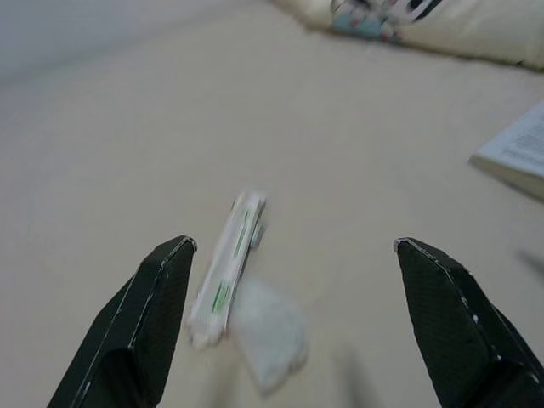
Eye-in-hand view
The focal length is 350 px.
The range from the camera to the wrapper @ x=228, y=268 is 11.9 inches.
Looking through the camera, the point at x=345, y=261 is about 11.5 inches away.
From the look of it, the point at x=458, y=124 is 15.8 inches from the camera.
Measured from the camera, the point at x=115, y=59 sits behind the point at x=463, y=317 by 29.4 inches.
The z-distance from the camera to the point at x=264, y=208 is 14.1 inches.
The estimated depth of the point at x=121, y=52 from the camera is 32.7 inches.
The segment joining the wrapper @ x=228, y=268 and the point at x=121, y=52 has a length of 29.7 inches.
The photo places the point at x=271, y=373 at a depth of 9.2 inches.
